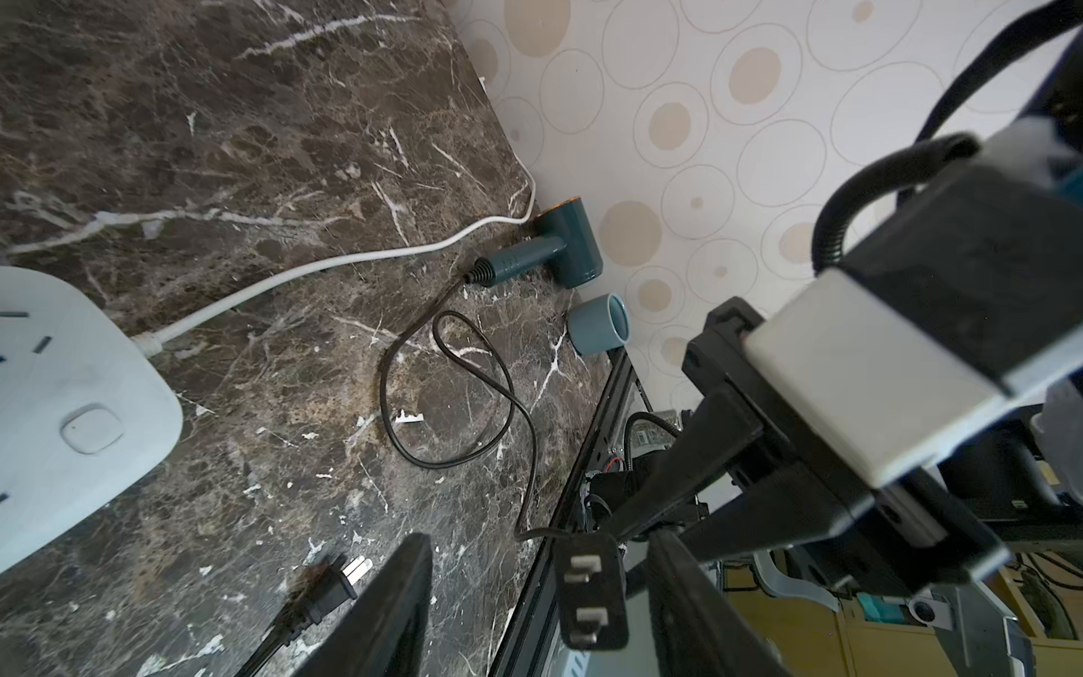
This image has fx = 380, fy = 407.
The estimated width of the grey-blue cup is 9.7 centimeters.
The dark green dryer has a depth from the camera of 53.3 centimeters.
